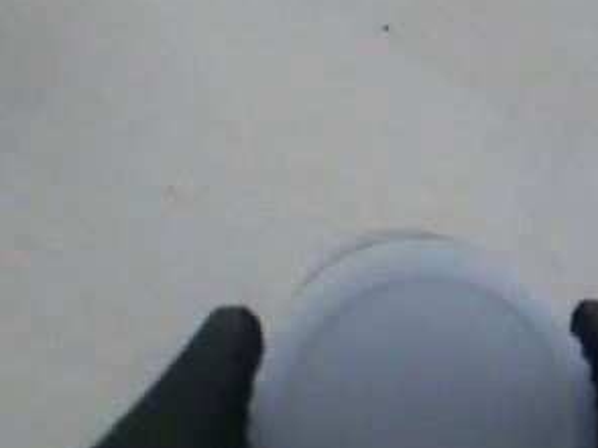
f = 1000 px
depth at the point at (210, 216) ... 22 cm.
the point at (375, 408) depth value ... 10 cm.
the point at (340, 198) distance from lens ... 22 cm.
depth margin the point at (57, 261) over the point at (470, 377) ... 13 cm.
lens-to-point at (257, 64) distance ... 22 cm.
camera range to the point at (519, 11) ... 22 cm.
